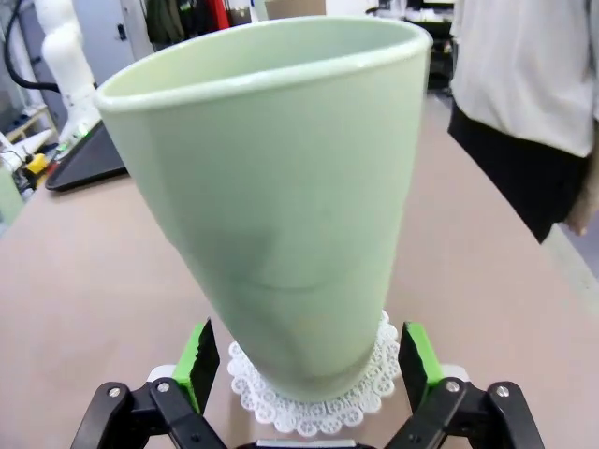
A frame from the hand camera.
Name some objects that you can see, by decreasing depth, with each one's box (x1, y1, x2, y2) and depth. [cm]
black tray: [46, 122, 127, 192]; 44.2 cm
white lace doily: [227, 311, 400, 437]; 15.6 cm
light green cup: [96, 17, 431, 400]; 5.5 cm

